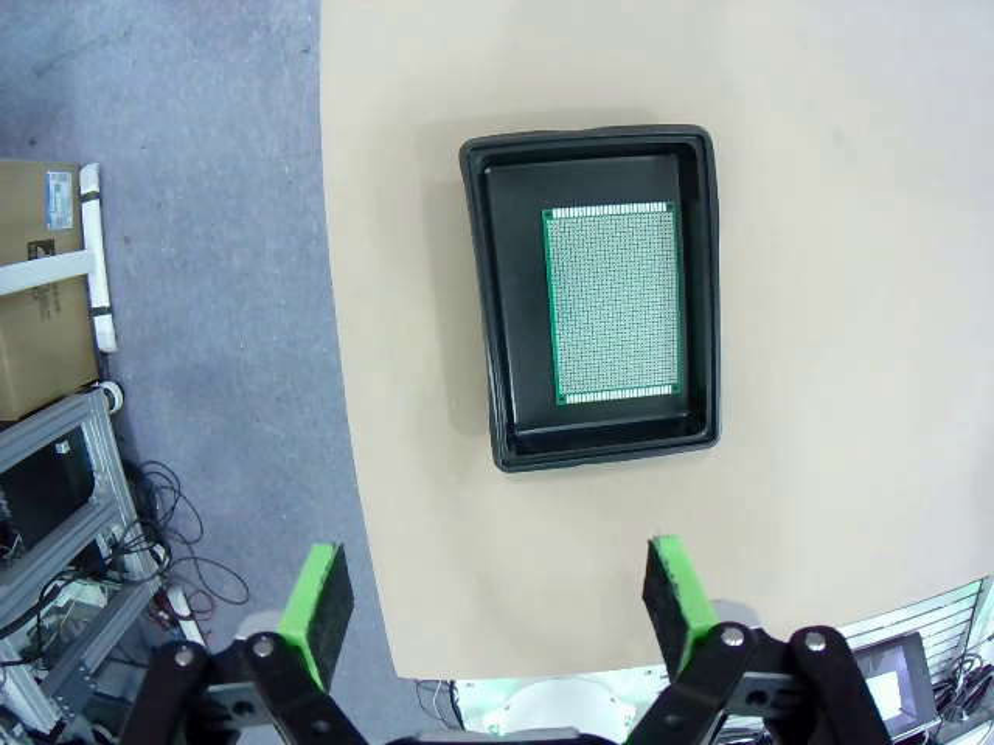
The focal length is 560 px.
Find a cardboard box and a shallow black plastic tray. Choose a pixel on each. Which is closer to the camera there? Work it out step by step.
Cardboard box: pixel (47, 337), depth ≈ 100.9 cm
Shallow black plastic tray: pixel (516, 174), depth ≈ 30.6 cm
Depths: 30.6 < 100.9
Answer: shallow black plastic tray
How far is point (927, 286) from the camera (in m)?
0.326
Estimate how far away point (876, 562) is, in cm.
39.5
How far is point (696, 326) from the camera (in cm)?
31.8
